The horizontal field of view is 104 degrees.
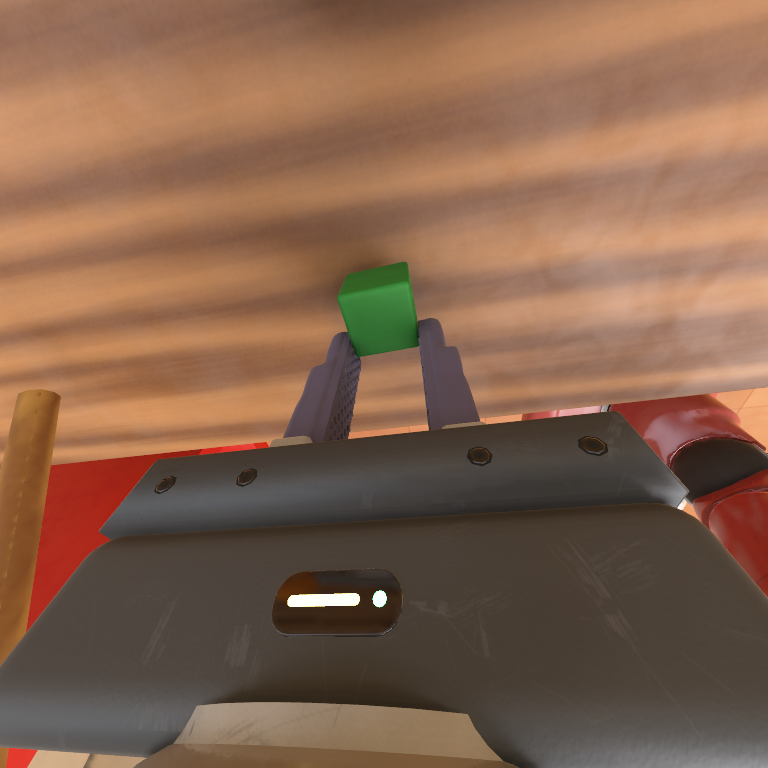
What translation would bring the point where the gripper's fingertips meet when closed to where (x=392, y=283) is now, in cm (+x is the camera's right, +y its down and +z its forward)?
(0.1, -2.1, -2.8)

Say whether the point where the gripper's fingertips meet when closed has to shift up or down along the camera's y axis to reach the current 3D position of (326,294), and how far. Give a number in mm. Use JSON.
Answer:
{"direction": "up", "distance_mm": 32}

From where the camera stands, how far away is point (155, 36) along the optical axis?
0.380 ft

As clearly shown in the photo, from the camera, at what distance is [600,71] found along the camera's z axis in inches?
4.60

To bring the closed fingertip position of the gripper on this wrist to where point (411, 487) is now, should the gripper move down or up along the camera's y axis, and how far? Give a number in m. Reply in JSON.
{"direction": "down", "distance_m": 0.041}

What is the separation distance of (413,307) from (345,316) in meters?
0.03

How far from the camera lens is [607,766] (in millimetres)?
29

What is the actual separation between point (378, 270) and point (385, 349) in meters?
0.04

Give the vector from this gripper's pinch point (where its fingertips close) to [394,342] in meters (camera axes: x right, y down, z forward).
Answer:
(0.003, 0.002, -0.013)

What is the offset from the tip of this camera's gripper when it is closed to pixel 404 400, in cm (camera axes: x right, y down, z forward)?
(1.3, 3.4, 7.2)

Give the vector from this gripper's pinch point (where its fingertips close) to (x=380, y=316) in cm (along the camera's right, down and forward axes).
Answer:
(-0.4, -0.9, -2.1)

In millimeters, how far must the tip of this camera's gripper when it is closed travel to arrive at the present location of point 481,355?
78

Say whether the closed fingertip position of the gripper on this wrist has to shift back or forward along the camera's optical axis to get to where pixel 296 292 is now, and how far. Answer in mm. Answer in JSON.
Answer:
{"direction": "forward", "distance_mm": 25}

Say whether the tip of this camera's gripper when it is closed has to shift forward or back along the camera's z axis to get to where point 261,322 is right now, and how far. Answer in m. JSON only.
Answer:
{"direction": "forward", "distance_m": 0.037}

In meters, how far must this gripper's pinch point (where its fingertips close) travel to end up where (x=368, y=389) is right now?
0.07

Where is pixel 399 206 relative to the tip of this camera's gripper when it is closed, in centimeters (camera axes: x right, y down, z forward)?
(0.6, -6.7, -0.4)

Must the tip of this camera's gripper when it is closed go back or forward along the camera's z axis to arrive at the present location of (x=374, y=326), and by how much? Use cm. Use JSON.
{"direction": "back", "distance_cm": 1.8}

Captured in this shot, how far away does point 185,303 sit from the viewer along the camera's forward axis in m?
0.18

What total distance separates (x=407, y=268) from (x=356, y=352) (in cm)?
4.6

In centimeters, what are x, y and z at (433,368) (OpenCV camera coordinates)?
(1.8, -0.6, 10.7)
